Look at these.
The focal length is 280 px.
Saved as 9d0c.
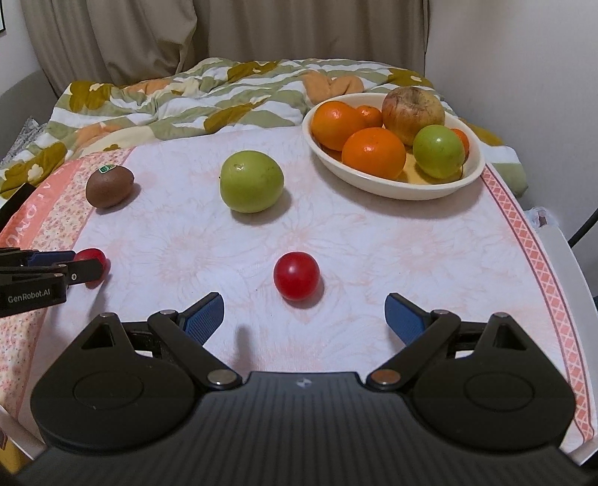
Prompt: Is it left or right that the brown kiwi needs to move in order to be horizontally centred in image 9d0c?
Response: Right

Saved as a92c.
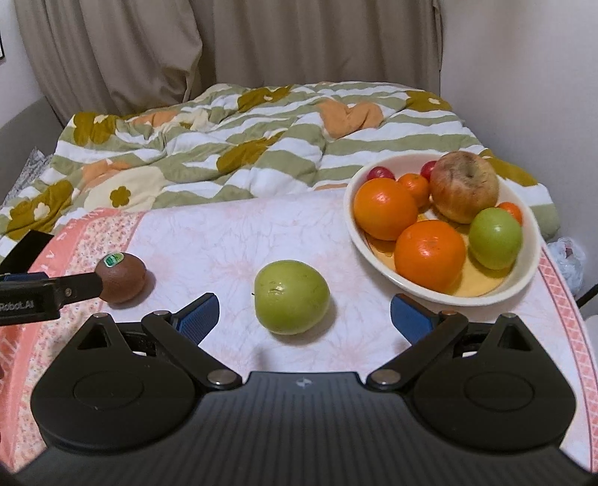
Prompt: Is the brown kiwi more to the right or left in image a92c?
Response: Left

